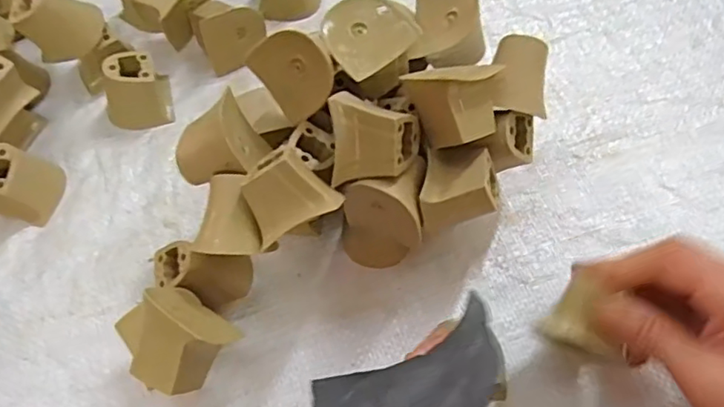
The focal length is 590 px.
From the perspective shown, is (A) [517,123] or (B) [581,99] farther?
(B) [581,99]

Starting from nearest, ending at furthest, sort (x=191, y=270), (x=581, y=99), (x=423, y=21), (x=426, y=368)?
(x=426, y=368) → (x=191, y=270) → (x=423, y=21) → (x=581, y=99)

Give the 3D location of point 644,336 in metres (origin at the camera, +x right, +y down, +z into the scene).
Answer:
(0.126, 0.060, 0.256)

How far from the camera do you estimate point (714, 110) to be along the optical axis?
0.40m

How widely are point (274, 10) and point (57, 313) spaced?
26.0 centimetres

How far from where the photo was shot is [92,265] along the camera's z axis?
0.36 m

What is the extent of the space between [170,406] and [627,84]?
0.36 meters

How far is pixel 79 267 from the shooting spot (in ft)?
1.18

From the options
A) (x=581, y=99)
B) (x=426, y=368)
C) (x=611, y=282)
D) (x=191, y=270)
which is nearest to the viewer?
(x=426, y=368)

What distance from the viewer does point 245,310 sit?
340 millimetres

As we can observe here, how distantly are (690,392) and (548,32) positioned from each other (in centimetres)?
28.6

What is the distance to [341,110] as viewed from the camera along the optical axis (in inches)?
11.17

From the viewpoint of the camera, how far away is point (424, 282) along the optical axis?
0.34m

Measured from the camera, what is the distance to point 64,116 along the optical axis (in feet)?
1.39

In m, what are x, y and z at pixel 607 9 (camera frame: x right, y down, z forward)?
(0.183, -0.143, 0.450)

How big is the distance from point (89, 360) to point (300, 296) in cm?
12.6

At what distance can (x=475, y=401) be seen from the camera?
0.24 meters

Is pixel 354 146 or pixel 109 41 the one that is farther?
pixel 109 41

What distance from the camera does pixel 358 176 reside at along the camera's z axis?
29.0 cm

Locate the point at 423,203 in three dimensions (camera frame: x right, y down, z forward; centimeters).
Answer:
(3.1, 0.1, 29.5)

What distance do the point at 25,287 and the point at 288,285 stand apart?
160 mm

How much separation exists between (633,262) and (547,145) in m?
0.14
